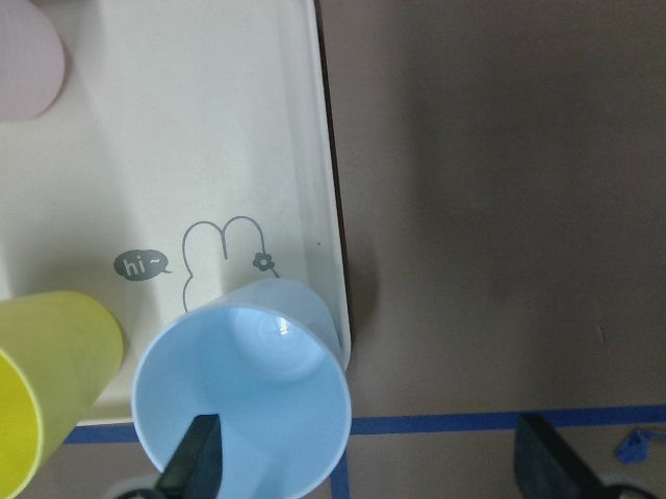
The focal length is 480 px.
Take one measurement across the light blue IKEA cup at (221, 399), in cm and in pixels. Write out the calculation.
Real size ≈ 7.6 cm
Opposite edges: (133, 416), (345, 377)
Size in pixels = √((345 − 133)² + (416 − 377)²) = 216 px
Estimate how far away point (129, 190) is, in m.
0.24
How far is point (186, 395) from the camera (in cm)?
19.7
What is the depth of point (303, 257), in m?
0.24
